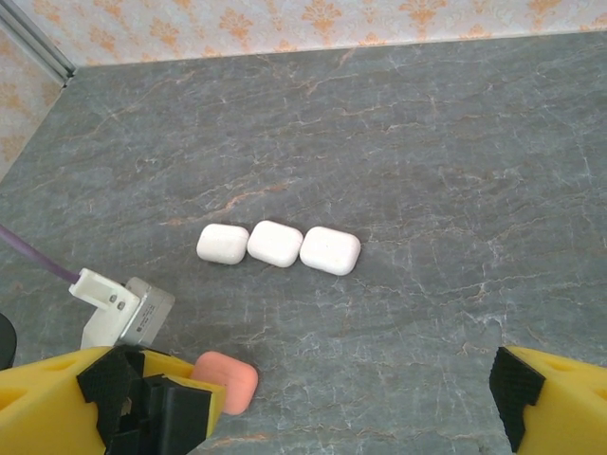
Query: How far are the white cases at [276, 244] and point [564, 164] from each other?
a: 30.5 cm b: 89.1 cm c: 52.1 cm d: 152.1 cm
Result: a: 30.5 cm
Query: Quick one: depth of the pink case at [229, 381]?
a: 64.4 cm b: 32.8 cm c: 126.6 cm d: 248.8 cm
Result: b: 32.8 cm
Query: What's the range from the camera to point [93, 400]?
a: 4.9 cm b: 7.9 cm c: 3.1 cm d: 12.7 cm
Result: b: 7.9 cm
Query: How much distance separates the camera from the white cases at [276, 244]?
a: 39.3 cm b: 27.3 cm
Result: a: 39.3 cm
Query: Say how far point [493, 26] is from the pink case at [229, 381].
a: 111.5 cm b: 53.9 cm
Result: b: 53.9 cm
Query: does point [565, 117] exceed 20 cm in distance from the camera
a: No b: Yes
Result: b: Yes
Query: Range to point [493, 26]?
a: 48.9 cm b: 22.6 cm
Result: a: 48.9 cm
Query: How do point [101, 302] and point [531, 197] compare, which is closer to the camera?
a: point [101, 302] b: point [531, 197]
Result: a: point [101, 302]
